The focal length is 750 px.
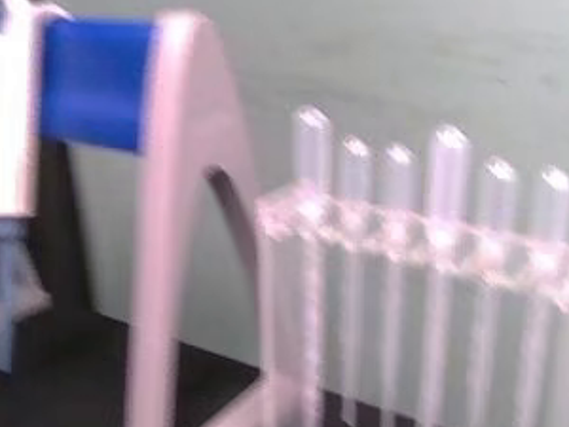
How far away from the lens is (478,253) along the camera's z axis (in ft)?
1.071

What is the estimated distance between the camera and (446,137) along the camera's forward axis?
1.054ft

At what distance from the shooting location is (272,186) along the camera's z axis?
863mm

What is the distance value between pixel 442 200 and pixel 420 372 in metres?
0.538

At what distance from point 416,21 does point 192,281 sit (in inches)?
18.14

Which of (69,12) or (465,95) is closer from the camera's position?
(465,95)

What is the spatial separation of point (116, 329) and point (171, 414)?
0.437 ft

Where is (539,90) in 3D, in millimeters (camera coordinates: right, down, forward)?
(228, -110, 683)

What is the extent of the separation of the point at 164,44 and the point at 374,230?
13.7 cm

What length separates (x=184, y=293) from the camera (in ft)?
3.313

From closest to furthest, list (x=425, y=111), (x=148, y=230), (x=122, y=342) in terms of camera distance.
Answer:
(x=148, y=230), (x=122, y=342), (x=425, y=111)

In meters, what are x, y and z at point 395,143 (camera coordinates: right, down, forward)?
(0.112, -0.071, 0.767)

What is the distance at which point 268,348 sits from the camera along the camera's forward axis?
0.389 metres

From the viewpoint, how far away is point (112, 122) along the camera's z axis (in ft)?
1.320

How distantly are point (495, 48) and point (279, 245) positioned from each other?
1.330ft

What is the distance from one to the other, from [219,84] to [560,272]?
19.2 cm

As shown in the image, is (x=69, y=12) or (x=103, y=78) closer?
(x=103, y=78)

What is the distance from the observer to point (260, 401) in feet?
1.675

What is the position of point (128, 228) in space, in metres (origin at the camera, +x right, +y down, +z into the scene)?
(-0.216, 0.021, 1.021)

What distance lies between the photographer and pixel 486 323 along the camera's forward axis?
34.3 cm

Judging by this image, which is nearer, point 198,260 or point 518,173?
point 518,173

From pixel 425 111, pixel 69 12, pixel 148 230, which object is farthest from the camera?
pixel 69 12

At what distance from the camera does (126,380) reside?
56.2cm
